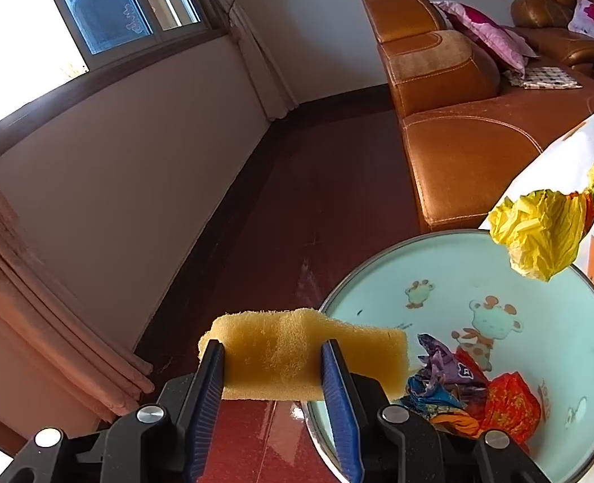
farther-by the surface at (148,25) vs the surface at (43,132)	0.61m.
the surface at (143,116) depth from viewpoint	1.26m.
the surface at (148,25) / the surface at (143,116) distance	0.64m.
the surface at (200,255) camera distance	1.46m.
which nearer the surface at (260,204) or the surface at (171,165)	The surface at (171,165).
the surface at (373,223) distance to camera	1.39m.
